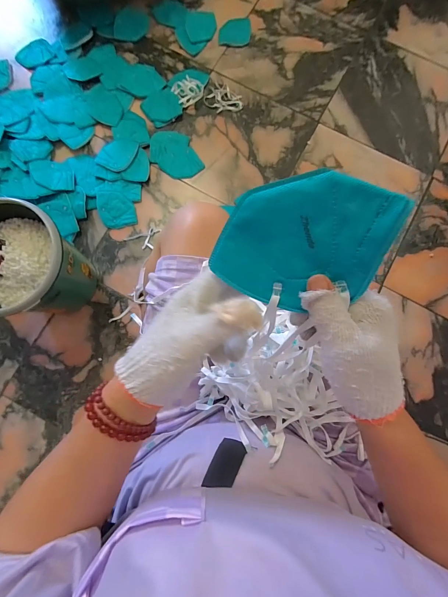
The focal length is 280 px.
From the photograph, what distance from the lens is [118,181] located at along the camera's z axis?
0.87 meters

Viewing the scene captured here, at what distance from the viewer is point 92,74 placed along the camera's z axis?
921mm

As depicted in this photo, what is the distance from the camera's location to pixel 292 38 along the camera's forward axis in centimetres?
96.7

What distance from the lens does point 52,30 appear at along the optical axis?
3.150 feet

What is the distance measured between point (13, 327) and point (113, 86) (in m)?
0.81

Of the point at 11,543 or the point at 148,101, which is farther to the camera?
the point at 148,101

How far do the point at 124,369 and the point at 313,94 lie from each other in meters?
1.09

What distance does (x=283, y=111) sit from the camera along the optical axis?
36.38 inches

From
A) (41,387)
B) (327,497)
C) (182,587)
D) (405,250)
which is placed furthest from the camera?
(405,250)

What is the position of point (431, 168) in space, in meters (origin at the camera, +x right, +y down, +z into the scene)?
(0.664, -0.417, 0.907)

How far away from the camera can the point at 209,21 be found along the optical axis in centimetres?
96.6

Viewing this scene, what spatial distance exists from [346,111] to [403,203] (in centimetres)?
98.7

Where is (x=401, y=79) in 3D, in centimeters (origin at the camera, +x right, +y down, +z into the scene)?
(59.4, -73.2, 94.8)

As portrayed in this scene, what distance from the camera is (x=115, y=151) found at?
2.898 feet

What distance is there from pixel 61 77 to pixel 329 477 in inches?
50.02

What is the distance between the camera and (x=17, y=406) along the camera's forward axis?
2.555ft

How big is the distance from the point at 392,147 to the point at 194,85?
2.199 ft

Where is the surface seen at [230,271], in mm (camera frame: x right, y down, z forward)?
(6, -23, 237)

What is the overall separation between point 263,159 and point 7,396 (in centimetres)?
103.0

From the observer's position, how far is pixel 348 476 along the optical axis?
1.202 ft

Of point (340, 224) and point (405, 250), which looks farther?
point (405, 250)

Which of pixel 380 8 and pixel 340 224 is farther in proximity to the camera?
pixel 380 8

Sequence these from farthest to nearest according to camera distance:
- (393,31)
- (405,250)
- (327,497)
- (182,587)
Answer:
(393,31)
(405,250)
(327,497)
(182,587)
